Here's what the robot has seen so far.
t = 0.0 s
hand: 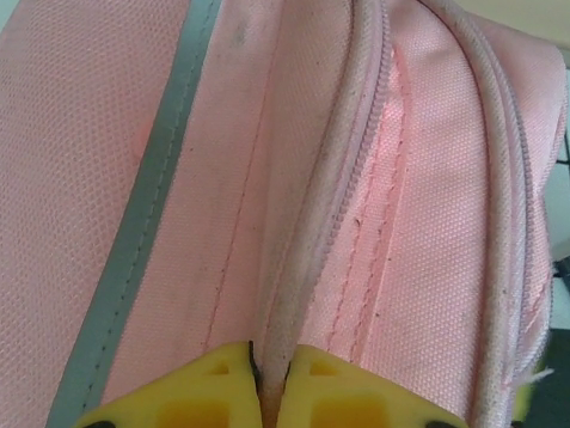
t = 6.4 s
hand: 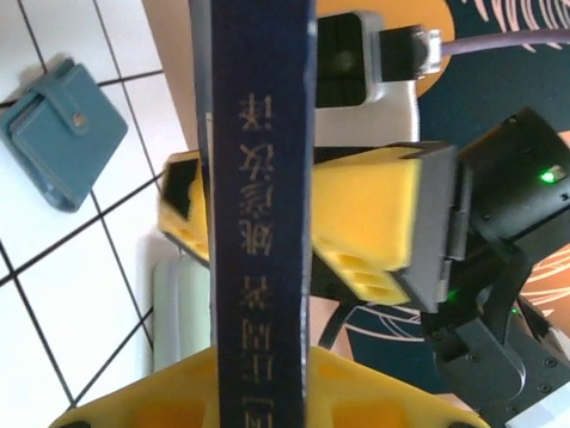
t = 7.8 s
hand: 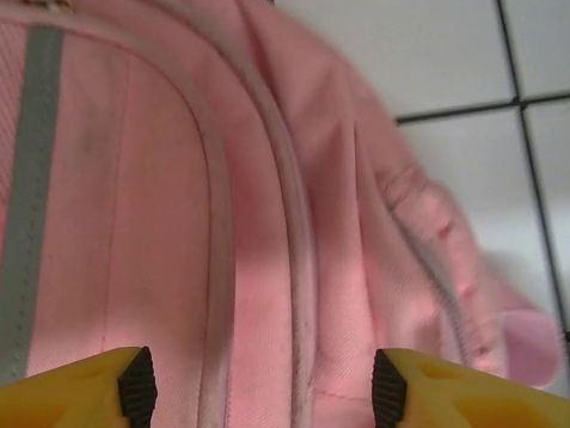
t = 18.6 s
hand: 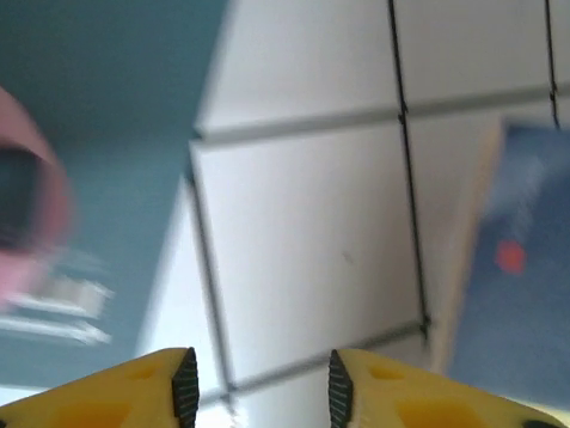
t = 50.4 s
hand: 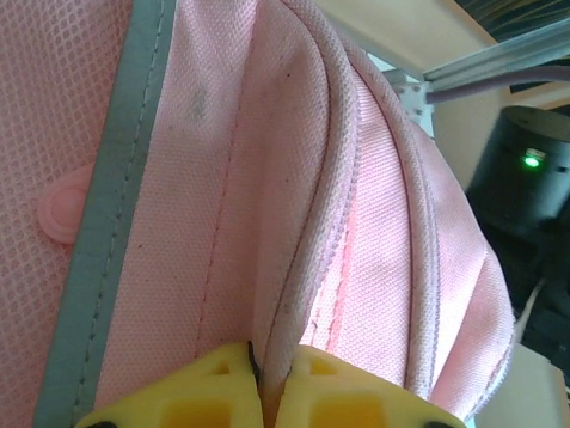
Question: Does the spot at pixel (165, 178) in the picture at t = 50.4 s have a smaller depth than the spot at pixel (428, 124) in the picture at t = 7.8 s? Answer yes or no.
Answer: Yes.

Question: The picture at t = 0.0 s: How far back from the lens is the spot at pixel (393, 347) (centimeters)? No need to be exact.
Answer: 11 cm.

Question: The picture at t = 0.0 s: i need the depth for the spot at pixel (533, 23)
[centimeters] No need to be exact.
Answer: 43 cm.

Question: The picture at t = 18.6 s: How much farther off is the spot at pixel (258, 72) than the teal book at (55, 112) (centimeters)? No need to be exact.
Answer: 4 cm.

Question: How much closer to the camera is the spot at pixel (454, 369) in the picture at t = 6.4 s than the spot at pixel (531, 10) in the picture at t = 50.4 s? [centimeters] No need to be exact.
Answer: 42 cm.

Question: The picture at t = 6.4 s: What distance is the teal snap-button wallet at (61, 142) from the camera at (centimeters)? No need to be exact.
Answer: 32 cm.

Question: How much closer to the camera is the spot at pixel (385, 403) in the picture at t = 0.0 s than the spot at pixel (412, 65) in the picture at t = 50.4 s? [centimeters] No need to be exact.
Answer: 75 cm.

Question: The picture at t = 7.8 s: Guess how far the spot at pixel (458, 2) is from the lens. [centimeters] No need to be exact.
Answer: 21 cm.

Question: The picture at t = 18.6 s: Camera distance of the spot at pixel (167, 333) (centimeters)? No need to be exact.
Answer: 18 cm.

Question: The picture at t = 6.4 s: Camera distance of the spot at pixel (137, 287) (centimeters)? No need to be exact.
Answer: 41 cm.

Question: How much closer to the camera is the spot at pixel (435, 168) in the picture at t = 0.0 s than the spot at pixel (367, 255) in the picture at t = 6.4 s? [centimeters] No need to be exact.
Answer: 2 cm.

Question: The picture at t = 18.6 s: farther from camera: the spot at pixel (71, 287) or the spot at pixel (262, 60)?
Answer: The spot at pixel (262, 60).

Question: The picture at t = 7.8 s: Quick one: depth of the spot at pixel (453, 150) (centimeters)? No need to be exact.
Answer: 20 cm.

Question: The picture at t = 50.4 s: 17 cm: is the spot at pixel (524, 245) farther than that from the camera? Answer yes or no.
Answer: Yes.

